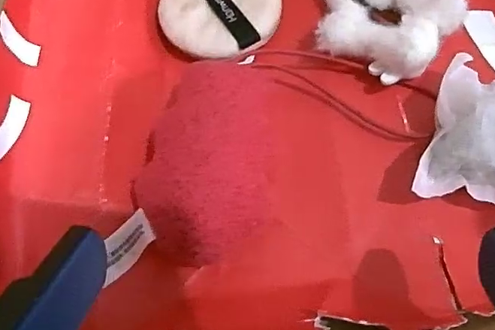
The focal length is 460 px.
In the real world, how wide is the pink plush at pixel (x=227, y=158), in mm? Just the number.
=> 43
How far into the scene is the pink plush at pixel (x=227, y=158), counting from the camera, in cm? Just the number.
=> 14.0
